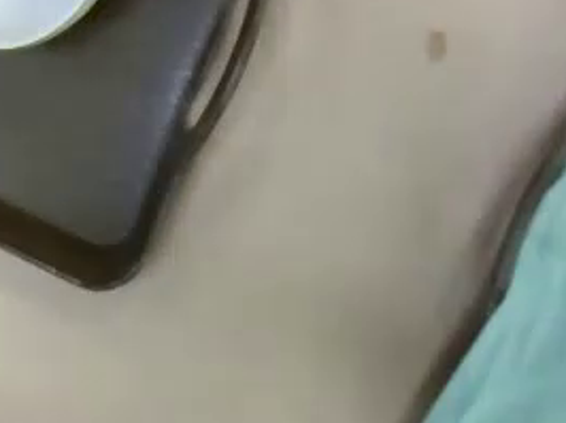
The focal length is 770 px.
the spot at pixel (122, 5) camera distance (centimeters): 42.2
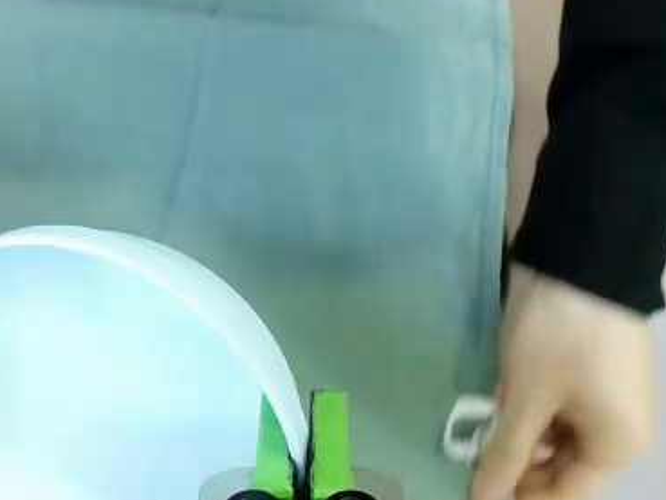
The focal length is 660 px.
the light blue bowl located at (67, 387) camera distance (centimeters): 15.6
